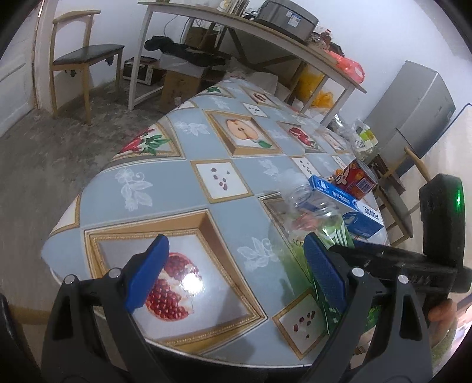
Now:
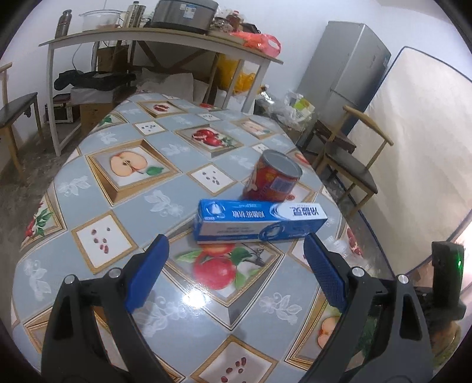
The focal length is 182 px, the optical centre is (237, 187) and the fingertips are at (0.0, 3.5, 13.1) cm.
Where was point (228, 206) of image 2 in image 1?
[330, 187]
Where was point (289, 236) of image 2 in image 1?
[354, 230]
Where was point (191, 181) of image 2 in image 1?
[292, 163]
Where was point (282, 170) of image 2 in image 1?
[368, 174]
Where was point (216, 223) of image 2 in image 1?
[323, 194]
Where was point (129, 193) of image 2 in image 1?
[245, 152]
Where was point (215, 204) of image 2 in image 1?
[322, 181]
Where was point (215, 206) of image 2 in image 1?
[322, 183]
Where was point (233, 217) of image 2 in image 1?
[333, 195]
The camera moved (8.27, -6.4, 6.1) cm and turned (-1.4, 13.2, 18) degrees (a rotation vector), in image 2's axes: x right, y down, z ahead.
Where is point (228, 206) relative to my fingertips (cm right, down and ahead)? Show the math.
Same point in image 1: (330, 187)
Lens distortion: too large to triangulate
Estimated depth ≈ 21.3 cm
Right of the camera = (x − centre x) × depth ÷ focal length = (228 − 237) × 21.3 ÷ 182 = -1.1 cm
Down from the camera = (y − centre y) × depth ÷ focal length = (206 − 187) × 21.3 ÷ 182 = 2.2 cm
From the fingertips = (right, down, depth) − fingertips = (-1.1, 2.2, 21.3) − (0.0, 3.5, 13.1) = (-1.1, -1.3, 8.2) cm
Between the fingers? no
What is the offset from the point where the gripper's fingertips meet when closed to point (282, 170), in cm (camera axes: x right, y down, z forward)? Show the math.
Same point in image 1: (368, 174)
Lens distortion: too large to triangulate
Estimated depth ≈ 22.7 cm
Right of the camera = (x − centre x) × depth ÷ focal length = (282 − 237) × 22.7 ÷ 182 = 5.6 cm
Down from the camera = (y − centre y) × depth ÷ focal length = (170 − 187) × 22.7 ÷ 182 = -2.1 cm
From the fingertips = (right, down, depth) − fingertips = (5.6, -2.1, 22.7) − (0.0, 3.5, 13.1) = (5.6, -5.6, 9.6) cm
Between the fingers? no
